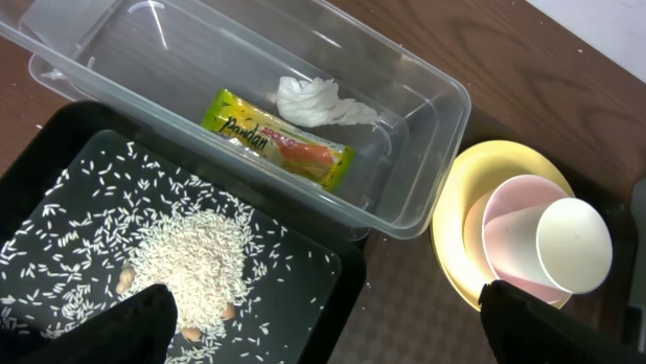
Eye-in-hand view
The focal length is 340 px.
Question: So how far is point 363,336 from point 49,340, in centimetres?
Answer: about 25.0 cm

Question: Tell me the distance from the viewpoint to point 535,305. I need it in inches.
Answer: about 2.9 in

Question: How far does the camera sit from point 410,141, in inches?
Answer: about 12.9 in

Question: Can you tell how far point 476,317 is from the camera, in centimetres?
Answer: about 33.8 cm

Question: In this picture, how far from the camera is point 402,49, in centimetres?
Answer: about 25.5 cm

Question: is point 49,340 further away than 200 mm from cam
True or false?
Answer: true

